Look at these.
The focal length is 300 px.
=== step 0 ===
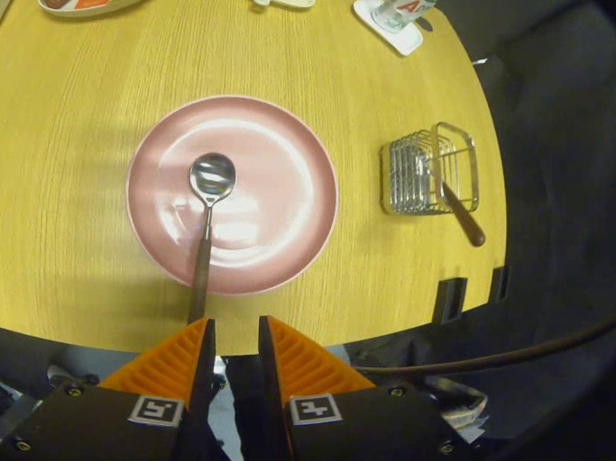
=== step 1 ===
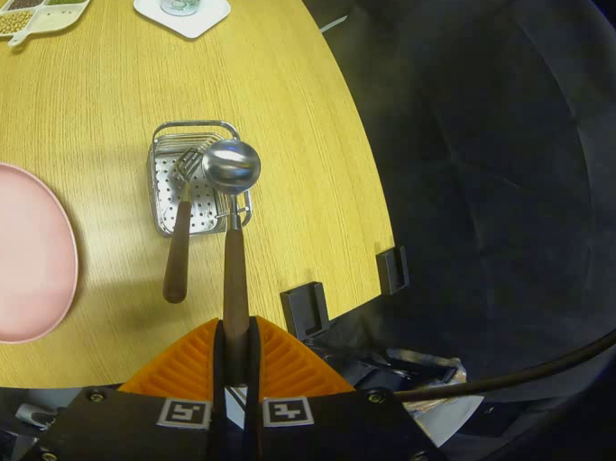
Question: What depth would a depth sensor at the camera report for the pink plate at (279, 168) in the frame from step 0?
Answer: 29.3 centimetres

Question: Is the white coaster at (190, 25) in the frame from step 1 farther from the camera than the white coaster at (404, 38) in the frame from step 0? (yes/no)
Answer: No

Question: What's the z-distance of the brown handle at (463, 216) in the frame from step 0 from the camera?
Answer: 24.1 centimetres

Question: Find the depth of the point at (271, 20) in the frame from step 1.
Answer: 40.8 centimetres

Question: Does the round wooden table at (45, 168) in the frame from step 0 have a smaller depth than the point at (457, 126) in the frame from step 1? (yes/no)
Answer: Yes

